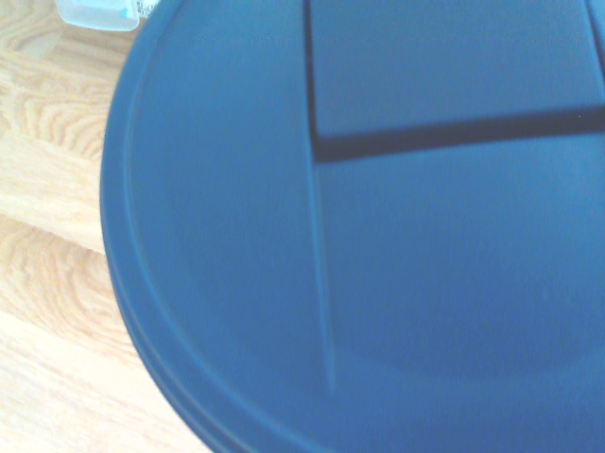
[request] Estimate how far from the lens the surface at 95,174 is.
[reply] It's about 346 millimetres away.
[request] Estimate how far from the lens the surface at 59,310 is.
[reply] It's about 323 millimetres away.
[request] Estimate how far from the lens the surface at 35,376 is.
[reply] It's about 314 millimetres away.
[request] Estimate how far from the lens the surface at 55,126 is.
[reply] It's about 358 millimetres away.
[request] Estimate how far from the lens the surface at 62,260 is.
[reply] It's about 332 millimetres away.
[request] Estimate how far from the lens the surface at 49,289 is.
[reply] It's about 327 millimetres away.
